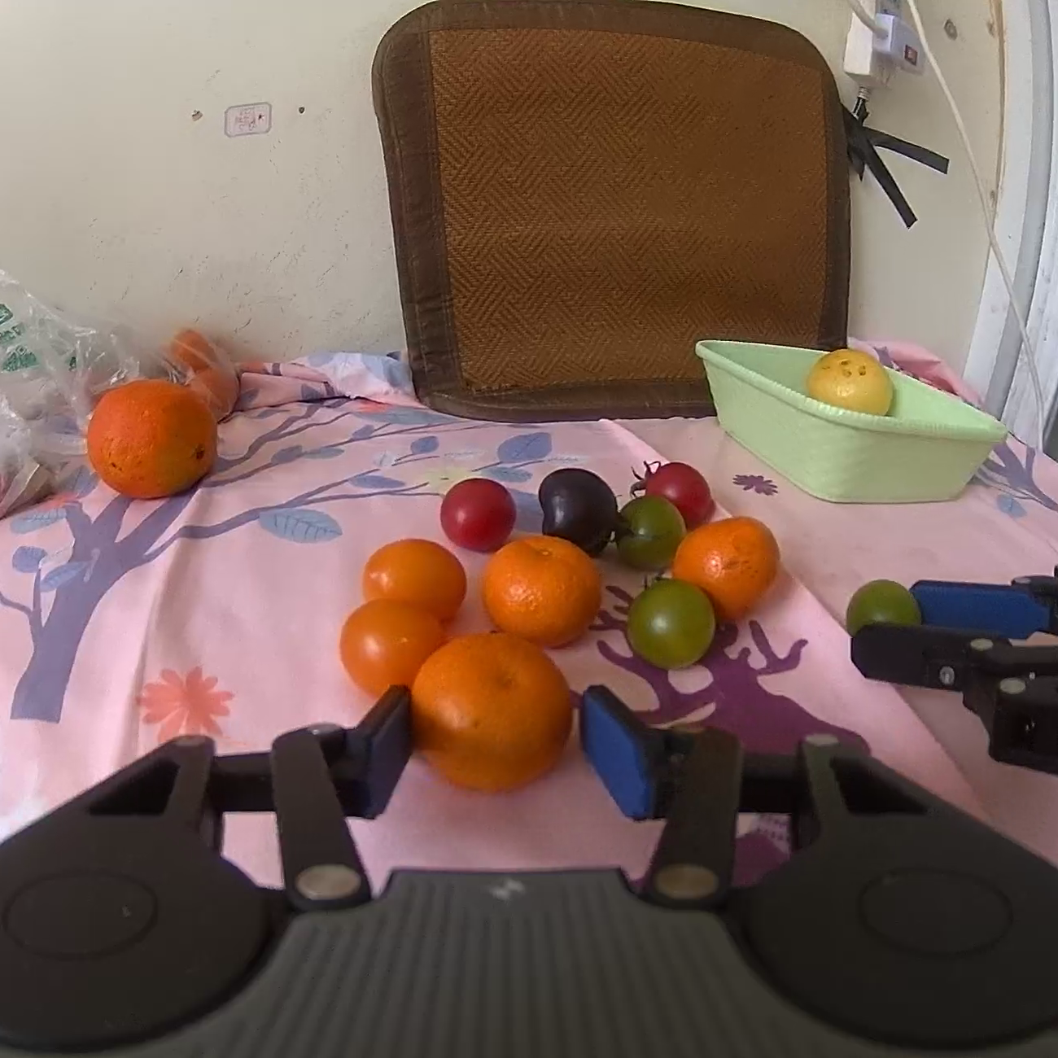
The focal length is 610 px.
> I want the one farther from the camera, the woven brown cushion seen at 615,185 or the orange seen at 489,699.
The woven brown cushion.
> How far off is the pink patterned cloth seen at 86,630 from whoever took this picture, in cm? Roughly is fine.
19 centimeters.
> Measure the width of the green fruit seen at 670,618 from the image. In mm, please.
28 millimeters.
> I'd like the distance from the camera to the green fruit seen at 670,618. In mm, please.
178 millimeters.
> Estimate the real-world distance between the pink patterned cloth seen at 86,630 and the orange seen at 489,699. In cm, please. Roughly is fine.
16 centimeters.
